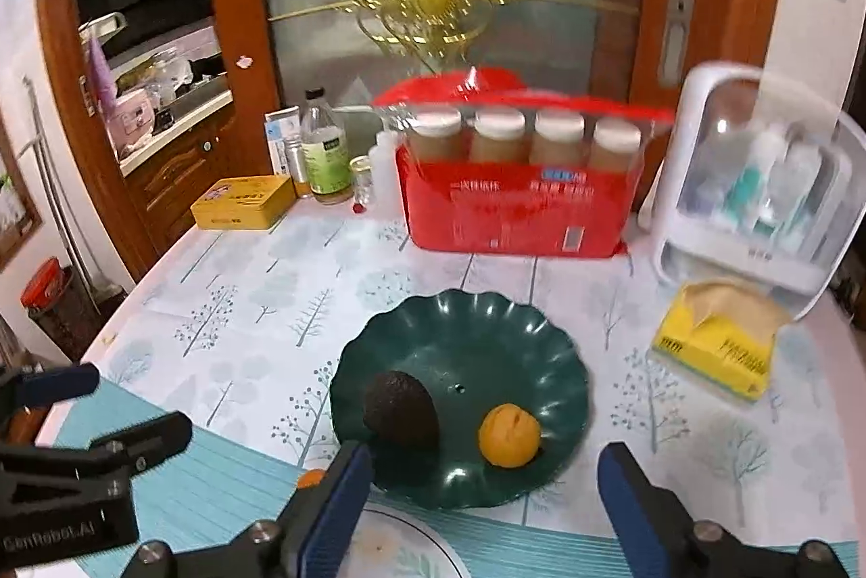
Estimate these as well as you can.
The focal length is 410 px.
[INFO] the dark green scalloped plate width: 24.0 cm
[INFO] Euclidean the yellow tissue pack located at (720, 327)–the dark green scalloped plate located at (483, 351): 24.9 cm
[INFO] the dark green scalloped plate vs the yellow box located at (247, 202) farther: The yellow box
